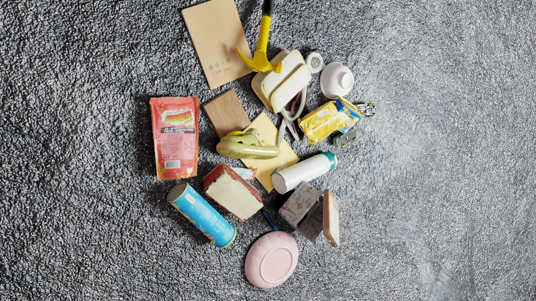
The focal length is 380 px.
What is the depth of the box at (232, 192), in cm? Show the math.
Opposite edges: (207, 173), (256, 213)
Physical span across the line of sight ≈ 17.1 cm
Span in the image = √((256 − 207)² + (213 − 173)²) = 63 px
Distance from the camera = focal length × physical span / span in the image = 380 × 17.1 / 63 = 103.1 cm
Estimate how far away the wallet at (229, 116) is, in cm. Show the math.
Opposite edges: (221, 94), (240, 130)
Physical span across the line of sight ≈ 11.2 cm
Span in the image = √((240 − 221)² + (130 − 94)²) = 41 px
Distance from the camera = focal length × physical span / span in the image = 380 × 11.2 / 41 = 103.8 cm
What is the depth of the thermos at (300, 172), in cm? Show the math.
Opposite edges: (273, 186), (334, 156)
Physical span across the line of sight ≈ 21.1 cm
Span in the image = √((334 − 273)² + (186 − 156)²) = 68 px
Distance from the camera = focal length × physical span / span in the image = 380 × 21.1 / 68 = 117.9 cm
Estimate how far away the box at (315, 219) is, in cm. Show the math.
Opposite edges: (309, 183), (309, 240)
Physical span across the line of sight ≈ 17.1 cm
Span in the image = 240 − 183 = 57 px
Distance from the camera = focal length × physical span / span in the image = 380 × 17.1 / 57 = 114.0 cm
